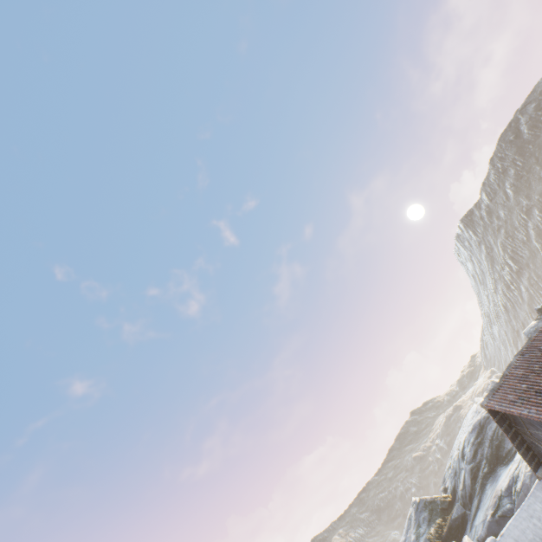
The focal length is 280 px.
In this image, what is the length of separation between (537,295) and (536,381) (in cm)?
9279

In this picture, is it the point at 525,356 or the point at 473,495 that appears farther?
the point at 473,495

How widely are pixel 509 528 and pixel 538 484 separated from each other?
96.8 inches

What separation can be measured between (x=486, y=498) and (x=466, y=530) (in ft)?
11.3

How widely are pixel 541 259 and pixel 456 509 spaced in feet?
274

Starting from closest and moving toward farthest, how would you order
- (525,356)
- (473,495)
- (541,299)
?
(525,356)
(473,495)
(541,299)

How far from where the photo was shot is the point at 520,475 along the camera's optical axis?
1682cm

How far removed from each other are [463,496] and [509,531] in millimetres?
15494

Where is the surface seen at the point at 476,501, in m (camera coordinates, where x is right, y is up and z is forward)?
(16.71, -18.84, 22.50)

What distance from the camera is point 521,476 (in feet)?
54.6

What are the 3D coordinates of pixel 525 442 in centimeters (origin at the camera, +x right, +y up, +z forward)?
(1202, -814, 1307)

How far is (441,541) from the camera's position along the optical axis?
22.8 meters

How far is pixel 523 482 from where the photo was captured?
15603 mm

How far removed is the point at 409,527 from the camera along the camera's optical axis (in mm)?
26458

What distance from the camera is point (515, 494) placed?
1723 centimetres

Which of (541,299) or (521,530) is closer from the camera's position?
(521,530)

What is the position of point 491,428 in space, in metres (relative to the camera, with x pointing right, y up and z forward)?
(19.89, -14.26, 25.04)

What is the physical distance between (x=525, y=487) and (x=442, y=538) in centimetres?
1257

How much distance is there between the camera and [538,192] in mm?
78293

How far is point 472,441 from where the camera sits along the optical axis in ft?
84.9

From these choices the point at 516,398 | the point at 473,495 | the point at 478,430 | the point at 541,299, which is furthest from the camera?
the point at 541,299

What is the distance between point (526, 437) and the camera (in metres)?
12.9

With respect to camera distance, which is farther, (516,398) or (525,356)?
(525,356)
